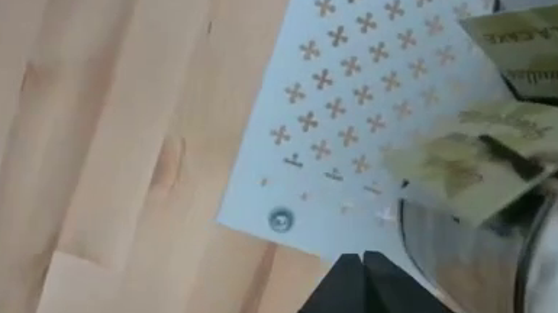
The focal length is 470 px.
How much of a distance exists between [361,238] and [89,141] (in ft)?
0.68

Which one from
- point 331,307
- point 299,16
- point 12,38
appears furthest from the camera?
point 12,38

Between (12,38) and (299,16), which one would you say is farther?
(12,38)

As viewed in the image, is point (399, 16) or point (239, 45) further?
point (239, 45)

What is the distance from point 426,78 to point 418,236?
0.06 m

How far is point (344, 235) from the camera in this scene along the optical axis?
0.18 meters

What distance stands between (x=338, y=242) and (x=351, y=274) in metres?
0.09

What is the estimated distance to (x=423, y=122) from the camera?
0.17 meters

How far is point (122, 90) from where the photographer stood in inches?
12.22

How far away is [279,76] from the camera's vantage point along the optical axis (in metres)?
0.17

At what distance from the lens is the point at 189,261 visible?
0.32 meters

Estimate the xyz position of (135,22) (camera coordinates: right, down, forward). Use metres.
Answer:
(-0.088, -0.082, 0.306)

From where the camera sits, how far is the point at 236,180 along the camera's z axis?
17.7cm

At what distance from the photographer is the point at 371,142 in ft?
0.58

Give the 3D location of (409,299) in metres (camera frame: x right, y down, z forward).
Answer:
(0.022, 0.024, 0.077)

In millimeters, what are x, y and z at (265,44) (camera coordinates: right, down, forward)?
(-8, -71, 307)

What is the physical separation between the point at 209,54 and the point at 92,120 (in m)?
0.09

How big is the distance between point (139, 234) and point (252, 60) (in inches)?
5.41

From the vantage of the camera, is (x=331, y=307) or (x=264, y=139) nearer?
(x=331, y=307)

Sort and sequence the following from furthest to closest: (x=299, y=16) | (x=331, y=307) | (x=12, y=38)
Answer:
(x=12, y=38) > (x=299, y=16) > (x=331, y=307)

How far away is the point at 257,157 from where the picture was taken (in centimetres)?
17.6

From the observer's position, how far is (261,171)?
0.18 meters

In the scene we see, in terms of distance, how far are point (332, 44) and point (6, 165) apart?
0.24 metres
